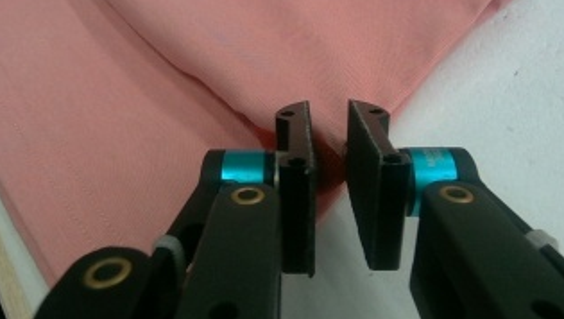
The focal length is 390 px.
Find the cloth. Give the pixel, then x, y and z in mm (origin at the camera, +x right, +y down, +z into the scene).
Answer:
(224, 22), at (-22, -53, 148)

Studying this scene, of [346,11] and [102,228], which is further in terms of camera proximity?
[346,11]

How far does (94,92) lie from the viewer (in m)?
0.140

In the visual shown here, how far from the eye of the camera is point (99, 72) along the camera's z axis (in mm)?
145

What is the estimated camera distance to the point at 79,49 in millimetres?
152

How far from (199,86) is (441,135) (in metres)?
0.084

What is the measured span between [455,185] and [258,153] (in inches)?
1.59

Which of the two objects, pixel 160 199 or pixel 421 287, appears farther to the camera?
pixel 160 199

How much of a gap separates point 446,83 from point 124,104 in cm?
11.6

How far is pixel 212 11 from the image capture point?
152 mm

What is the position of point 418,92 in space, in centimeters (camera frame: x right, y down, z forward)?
(4.7, -2.3, 13.4)

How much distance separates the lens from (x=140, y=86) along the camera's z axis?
14.2 cm

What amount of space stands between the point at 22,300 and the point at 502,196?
137mm

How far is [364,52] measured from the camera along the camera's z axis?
0.454 ft

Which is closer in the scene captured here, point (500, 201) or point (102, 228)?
point (500, 201)

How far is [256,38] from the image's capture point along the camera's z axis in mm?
143

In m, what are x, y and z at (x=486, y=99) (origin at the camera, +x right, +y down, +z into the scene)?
(0.073, -0.021, 0.136)

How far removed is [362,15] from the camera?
15.1 cm
